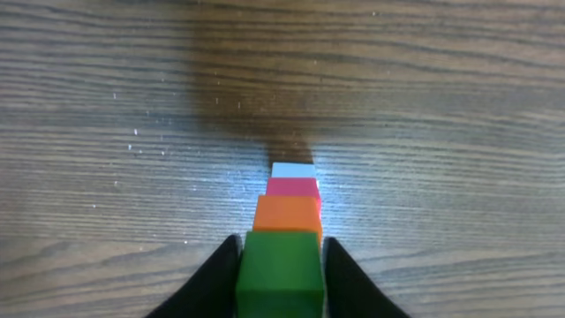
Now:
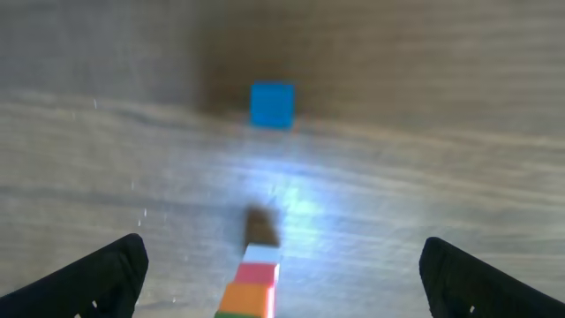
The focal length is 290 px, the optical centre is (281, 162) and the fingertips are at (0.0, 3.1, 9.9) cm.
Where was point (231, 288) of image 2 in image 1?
[264, 203]
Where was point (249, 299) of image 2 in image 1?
[293, 211]
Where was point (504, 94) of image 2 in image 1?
out of view
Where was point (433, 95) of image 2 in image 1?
out of view
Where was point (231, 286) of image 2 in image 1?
[264, 201]
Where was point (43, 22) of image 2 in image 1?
out of view
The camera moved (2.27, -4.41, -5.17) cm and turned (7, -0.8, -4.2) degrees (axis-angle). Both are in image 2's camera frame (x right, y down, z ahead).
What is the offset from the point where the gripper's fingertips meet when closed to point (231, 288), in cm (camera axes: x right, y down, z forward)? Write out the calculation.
Match in image 1: (264, 203)
Lens distortion: small
Corrected for the turn = (264, 203) rotated by (-7, 0.8, 4.2) degrees = (263, 239)
Parallax in y = 239 - 288 = -49 px
Pixels from centre = 239 - 162 = 77 px
Depth = (focal length * move down - pixels from centre * move ahead) / parallax = (290 * (-4.41) - 77 * (-5.17)) / (-49) = (-1278.9 - (-398.09)) / (-49) = -880.81 / (-49) = 18.0 cm
Right of the camera = (x - centre x) * depth / focal length = (231 - 281) * 18.0 / 290 = -3.1 cm
Down from the camera = (y - centre y) * depth / focal length = (288 - 162) * 18.0 / 290 = 7.8 cm
From the fingertips = (right, down, depth) - fingertips = (-3.1, 7.8, 18.0) - (0.0, 3.1, 9.9) = (-3.1, 4.7, 8.1) cm
Would the fingertips close on that exact spot? no
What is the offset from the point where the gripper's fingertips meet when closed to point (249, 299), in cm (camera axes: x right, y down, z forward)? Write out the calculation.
Match in image 1: (293, 211)
Lens distortion: small
Corrected for the turn = (293, 211) rotated by (-7, 0.8, 4.2) degrees = (292, 249)
Parallax in y = 249 - 299 = -50 px
Pixels from centre = 249 - 162 = 87 px
Depth = (focal length * move down - pixels from centre * move ahead) / parallax = (290 * (-4.41) - 87 * (-5.17)) / (-50) = (-1278.9 - (-449.79)) / (-50) = -829.11 / (-50) = 16.6 cm
Right of the camera = (x - centre x) * depth / focal length = (249 - 281) * 16.6 / 290 = -1.8 cm
Down from the camera = (y - centre y) * depth / focal length = (299 - 162) * 16.6 / 290 = 7.8 cm
From the fingertips = (right, down, depth) - fingertips = (-1.8, 7.8, 16.6) - (0.0, 3.1, 9.9) = (-1.8, 4.7, 6.7) cm
Would the fingertips close on that exact spot? no
